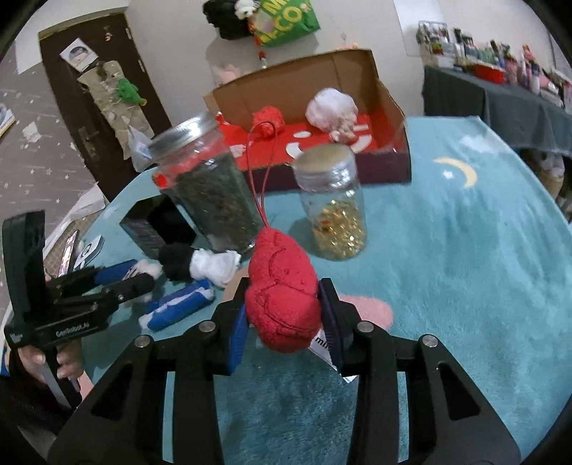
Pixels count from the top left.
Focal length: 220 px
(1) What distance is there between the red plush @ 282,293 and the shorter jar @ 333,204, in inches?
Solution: 2.6 inches
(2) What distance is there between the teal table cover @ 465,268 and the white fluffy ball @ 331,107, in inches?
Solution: 12.1 inches
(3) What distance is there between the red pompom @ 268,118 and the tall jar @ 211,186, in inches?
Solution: 11.6 inches
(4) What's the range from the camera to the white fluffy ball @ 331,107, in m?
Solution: 0.318 metres
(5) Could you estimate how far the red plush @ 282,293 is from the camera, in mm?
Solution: 99 millimetres
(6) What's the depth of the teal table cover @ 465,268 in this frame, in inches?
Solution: 4.7 inches
